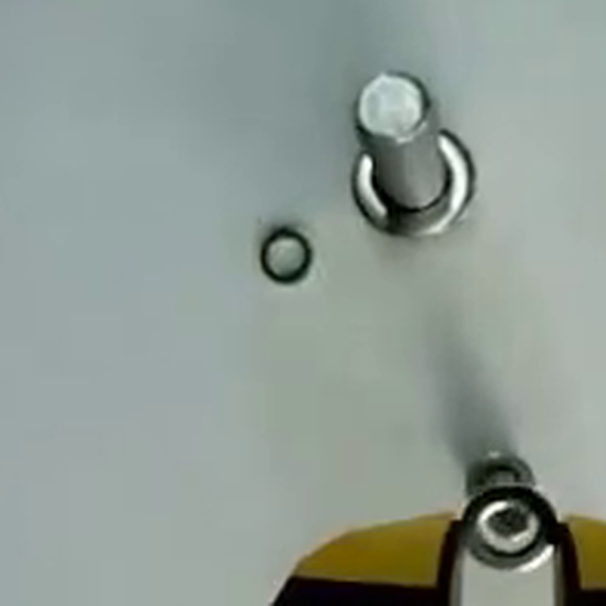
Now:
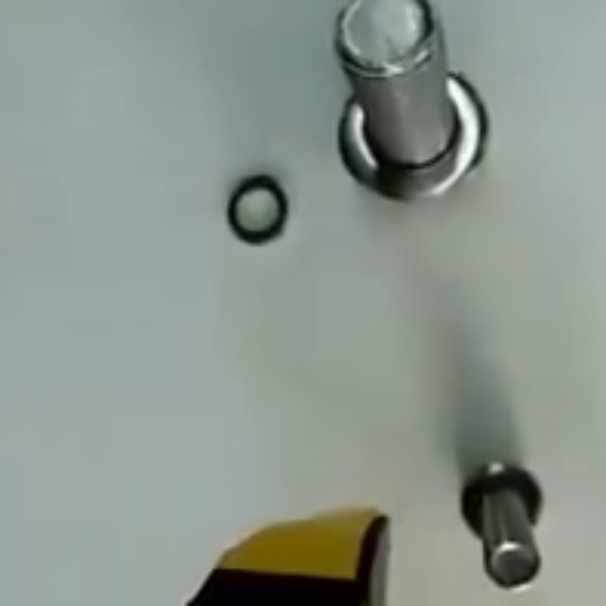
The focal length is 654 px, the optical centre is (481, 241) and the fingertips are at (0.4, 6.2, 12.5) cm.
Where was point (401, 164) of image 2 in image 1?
[407, 208]
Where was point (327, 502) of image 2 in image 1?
[392, 514]
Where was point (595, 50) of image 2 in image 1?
[562, 89]
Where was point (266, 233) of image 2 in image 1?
[293, 276]
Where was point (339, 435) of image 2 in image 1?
[369, 451]
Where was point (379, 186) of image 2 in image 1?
[388, 227]
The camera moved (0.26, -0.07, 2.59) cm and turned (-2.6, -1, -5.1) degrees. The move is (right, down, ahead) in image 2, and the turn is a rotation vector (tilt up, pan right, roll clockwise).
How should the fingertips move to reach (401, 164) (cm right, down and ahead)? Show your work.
Match in image 1: (407, 208)
Lens distortion: small
Corrected for the turn = (407, 208) rotated by (2.6, 1, 5.1) degrees = (423, 172)
Shift in x = 423 − 401 = 22 px
Pixels from centre = 423 − 481 = -58 px
Depth = (focal length × move right − pixels from centre × move ahead) / shift = (654 × 0.26 − (-58) × 2.59) / 22 = (170.04 − (-150.22)) / 22 = 320.26 / 22 = 14.6 cm
Right of the camera = (x − centre x) × depth / focal length = (401 − 481) × 14.6 / 654 = -1.8 cm
Down from the camera = (y − centre y) × depth / focal length = (164 − 241) × 14.6 / 654 = -1.7 cm
Offset = (right, down, depth) − fingertips = (-1.8, -1.7, 14.6) − (0.4, 6.2, 12.5) = (-2.2, -7.9, 2.1) cm
Is that point where the fingertips would close? no
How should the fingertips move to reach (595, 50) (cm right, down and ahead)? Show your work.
Match in image 1: (562, 89)
Lens distortion: too large to triangulate
Estimated depth ≈ 17.8 cm
Right of the camera ≈ 3.2 cm
Down from the camera ≈ -5.4 cm
Offset = (right, down, depth) − fingertips = (3.2, -5.4, 17.8) − (0.4, 6.2, 12.5) = (2.8, -11.6, 5.3) cm
Is that point where the fingertips would close? no
